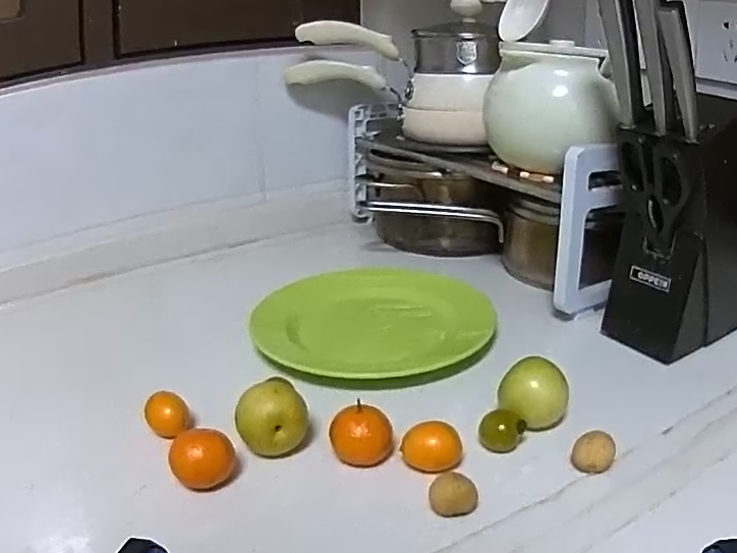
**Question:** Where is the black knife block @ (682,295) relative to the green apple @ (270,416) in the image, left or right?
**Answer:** Right.

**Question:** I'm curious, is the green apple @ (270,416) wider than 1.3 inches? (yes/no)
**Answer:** Yes.

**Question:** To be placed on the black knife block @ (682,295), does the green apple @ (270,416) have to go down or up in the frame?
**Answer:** Up.

